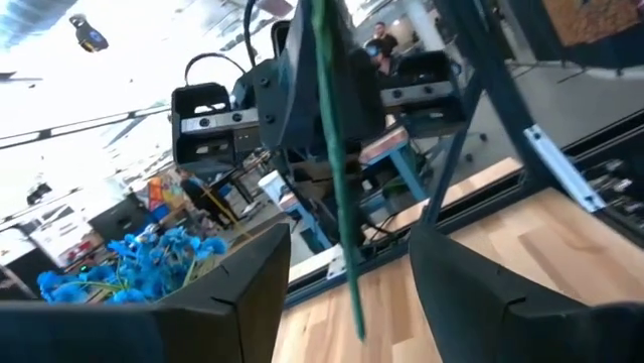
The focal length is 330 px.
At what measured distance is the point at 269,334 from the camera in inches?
3.09

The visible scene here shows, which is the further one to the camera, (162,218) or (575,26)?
(162,218)

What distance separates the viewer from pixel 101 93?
141.79 inches

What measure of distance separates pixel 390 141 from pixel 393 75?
157.8 cm

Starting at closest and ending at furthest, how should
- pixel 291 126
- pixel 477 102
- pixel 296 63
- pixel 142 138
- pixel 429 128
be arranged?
pixel 296 63, pixel 291 126, pixel 429 128, pixel 477 102, pixel 142 138

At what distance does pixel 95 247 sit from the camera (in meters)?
3.837

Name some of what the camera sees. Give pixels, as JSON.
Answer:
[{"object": "thin green stem", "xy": [337, 171]}]

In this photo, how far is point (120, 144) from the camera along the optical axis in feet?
13.693

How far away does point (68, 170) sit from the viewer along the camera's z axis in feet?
12.780

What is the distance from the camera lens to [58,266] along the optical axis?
3.557 meters

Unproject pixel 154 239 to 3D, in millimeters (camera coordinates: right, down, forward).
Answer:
(-220, 71, 421)

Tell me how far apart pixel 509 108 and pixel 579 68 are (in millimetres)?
3627

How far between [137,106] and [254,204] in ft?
7.132

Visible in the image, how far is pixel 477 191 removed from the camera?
25.90 inches

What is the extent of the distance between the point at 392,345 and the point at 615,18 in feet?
11.910

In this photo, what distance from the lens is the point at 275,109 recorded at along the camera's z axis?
0.194 metres

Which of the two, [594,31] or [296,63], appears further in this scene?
[594,31]

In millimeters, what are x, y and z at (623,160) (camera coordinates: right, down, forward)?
(497, -39, 536)
